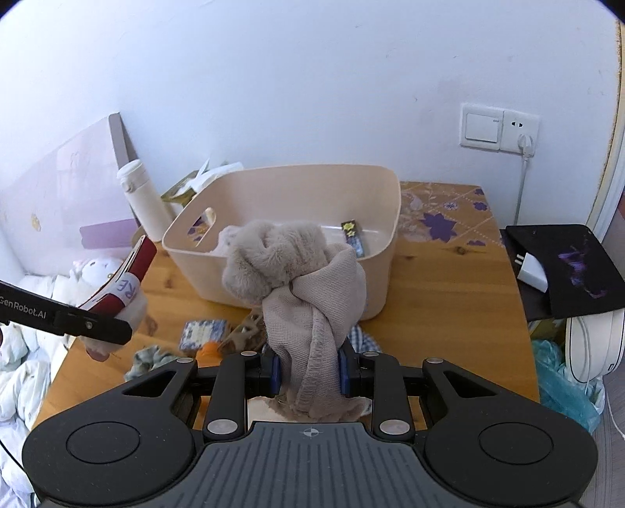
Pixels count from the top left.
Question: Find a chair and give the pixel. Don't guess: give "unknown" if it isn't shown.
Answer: unknown

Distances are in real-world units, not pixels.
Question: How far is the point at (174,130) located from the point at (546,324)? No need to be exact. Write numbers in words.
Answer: Eighty-eight centimetres

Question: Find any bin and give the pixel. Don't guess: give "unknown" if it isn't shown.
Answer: (374,273)

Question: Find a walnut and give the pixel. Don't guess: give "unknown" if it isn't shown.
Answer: unknown

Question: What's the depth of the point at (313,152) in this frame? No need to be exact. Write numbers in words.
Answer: Fifty-six centimetres

